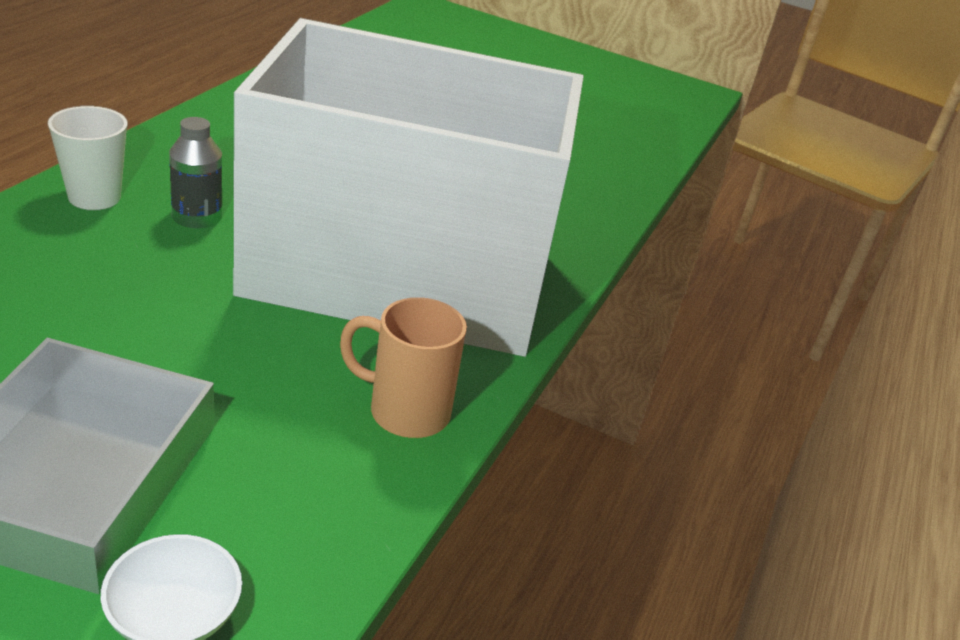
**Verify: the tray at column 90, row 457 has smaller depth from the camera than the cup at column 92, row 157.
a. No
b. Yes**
b

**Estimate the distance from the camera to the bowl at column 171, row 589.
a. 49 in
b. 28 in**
b

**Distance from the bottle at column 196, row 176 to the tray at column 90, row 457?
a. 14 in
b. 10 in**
a

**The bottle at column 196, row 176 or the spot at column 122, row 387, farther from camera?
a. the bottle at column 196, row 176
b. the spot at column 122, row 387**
a

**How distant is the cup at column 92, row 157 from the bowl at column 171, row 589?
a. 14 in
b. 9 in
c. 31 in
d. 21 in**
d

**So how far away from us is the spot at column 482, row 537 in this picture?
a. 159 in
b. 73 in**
b

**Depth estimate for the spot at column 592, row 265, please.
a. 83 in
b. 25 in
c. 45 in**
c

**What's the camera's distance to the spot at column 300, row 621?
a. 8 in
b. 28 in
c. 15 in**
b

